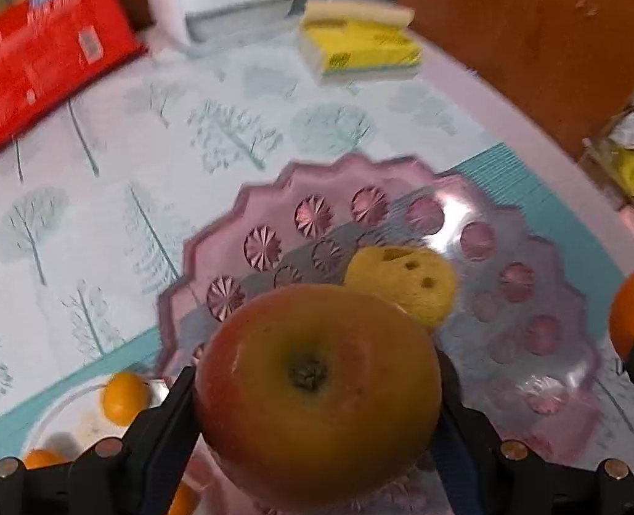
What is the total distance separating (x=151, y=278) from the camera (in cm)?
27.5

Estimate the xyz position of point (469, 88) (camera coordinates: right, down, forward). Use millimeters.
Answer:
(210, -235, 456)

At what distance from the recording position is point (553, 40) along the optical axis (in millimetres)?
1233

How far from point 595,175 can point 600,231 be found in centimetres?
119.5

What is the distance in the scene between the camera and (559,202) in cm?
35.9

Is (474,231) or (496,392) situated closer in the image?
(496,392)

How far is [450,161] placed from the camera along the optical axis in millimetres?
370

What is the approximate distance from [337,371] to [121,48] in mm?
517

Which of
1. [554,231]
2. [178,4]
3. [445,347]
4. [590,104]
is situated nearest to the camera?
[445,347]

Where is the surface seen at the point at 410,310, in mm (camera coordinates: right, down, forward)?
(52, 29, 205)

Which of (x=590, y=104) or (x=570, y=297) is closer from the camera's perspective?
(x=570, y=297)

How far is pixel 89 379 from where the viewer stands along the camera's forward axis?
8.96 inches

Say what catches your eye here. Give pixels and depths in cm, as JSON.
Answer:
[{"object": "yellow fruit", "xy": [402, 285], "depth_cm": 20.6}, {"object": "apple", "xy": [317, 394], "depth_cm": 7.7}]

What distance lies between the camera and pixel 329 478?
0.073m

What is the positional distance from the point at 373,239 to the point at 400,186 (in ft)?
0.143

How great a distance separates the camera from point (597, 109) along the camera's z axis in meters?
1.216

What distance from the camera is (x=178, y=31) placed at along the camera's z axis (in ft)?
1.318

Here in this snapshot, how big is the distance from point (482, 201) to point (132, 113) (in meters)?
0.376
